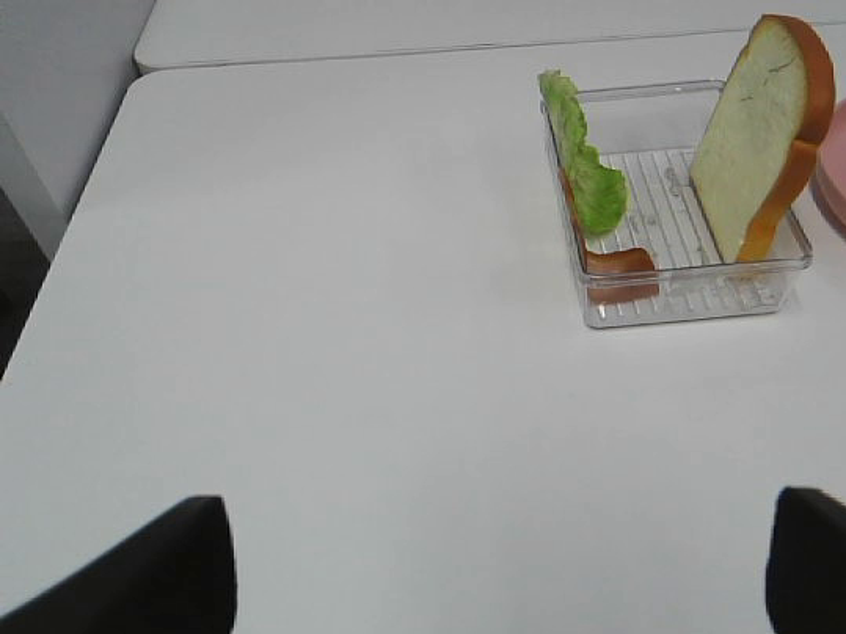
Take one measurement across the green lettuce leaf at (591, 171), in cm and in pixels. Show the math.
True span ≈ 11.0 cm
Edges: (559, 72), (611, 230)
Span in the image = √((611 - 559)² + (230 - 72)²) = 166 px
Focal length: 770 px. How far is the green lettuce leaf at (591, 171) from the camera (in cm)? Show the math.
Depth = focal length · true span / span in the image = 770 · 11.0 / 166 = 51.0 cm
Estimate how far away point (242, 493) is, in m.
0.40
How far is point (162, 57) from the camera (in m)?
0.69
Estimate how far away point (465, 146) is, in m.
0.59
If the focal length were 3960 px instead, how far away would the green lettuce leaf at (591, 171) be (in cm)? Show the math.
Depth = focal length · true span / span in the image = 3960 · 11.0 / 166 = 262.4 cm
